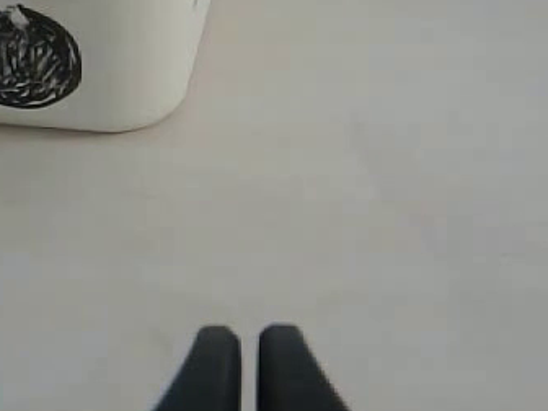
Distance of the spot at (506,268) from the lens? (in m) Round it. 0.40 m or so.
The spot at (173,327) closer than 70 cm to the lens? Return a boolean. true
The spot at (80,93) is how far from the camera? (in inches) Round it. It's roughly 18 in from the lens.
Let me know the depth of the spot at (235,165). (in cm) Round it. Maybe 46 cm.
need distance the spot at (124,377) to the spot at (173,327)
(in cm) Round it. Somewhere around 3 cm.
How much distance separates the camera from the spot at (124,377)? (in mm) About 336 mm.
